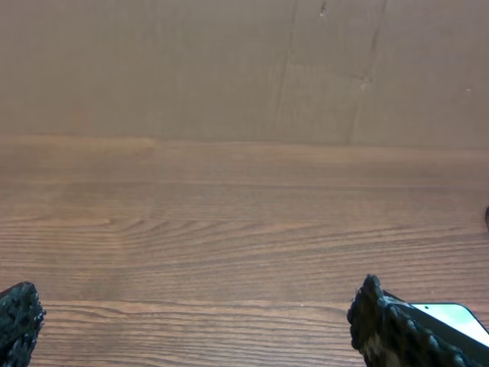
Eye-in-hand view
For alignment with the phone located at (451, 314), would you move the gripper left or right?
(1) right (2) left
(1) right

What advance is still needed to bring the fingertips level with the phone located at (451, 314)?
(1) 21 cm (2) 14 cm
(2) 14 cm

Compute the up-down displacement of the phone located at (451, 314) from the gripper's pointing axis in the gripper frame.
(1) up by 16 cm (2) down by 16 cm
(2) down by 16 cm

